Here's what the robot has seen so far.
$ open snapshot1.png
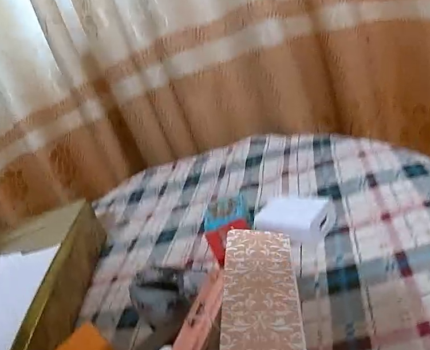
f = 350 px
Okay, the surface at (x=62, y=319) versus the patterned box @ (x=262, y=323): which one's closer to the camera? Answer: the patterned box @ (x=262, y=323)
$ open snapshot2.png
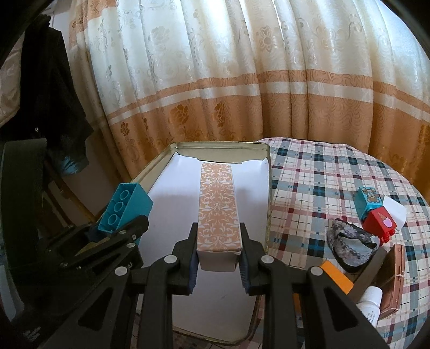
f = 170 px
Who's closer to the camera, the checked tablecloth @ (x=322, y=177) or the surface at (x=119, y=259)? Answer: the surface at (x=119, y=259)
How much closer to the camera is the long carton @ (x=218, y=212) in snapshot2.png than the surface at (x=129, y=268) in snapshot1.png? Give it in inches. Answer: 8.8 inches
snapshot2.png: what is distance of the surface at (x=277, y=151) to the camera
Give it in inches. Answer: 13.3 inches
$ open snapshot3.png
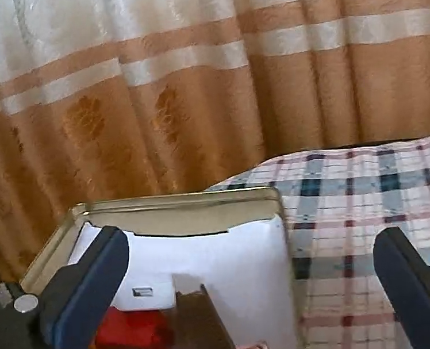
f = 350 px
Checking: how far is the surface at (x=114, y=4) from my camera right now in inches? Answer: 16.8 inches
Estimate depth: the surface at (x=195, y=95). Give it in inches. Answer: 21.1 inches
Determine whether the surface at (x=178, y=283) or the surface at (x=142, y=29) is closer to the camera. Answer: the surface at (x=178, y=283)
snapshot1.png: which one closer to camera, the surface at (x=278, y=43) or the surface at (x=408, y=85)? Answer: the surface at (x=278, y=43)
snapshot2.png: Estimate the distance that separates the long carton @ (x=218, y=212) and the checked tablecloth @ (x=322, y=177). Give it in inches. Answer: 9.5 inches
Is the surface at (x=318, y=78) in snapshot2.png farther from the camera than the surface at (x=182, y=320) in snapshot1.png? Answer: yes
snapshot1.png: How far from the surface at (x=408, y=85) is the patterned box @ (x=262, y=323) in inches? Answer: 21.6 inches
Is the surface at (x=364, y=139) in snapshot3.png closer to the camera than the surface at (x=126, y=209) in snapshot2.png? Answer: no
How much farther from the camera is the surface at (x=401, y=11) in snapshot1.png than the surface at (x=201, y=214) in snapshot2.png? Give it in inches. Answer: 13.9 inches
